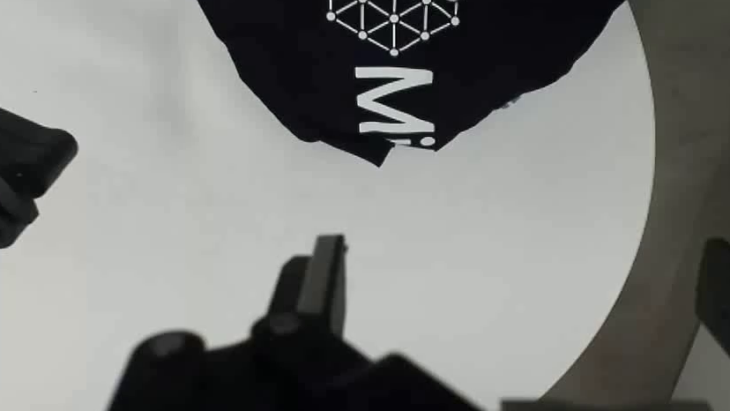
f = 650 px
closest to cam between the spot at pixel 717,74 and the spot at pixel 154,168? the spot at pixel 154,168
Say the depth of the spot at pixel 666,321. 170.9cm
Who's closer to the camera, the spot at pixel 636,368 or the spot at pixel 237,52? the spot at pixel 237,52
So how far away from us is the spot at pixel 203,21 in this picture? 58.3cm
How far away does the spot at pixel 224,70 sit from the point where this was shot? 60.6cm
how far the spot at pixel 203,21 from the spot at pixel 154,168 16.2cm
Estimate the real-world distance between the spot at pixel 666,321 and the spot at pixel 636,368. 17.4cm
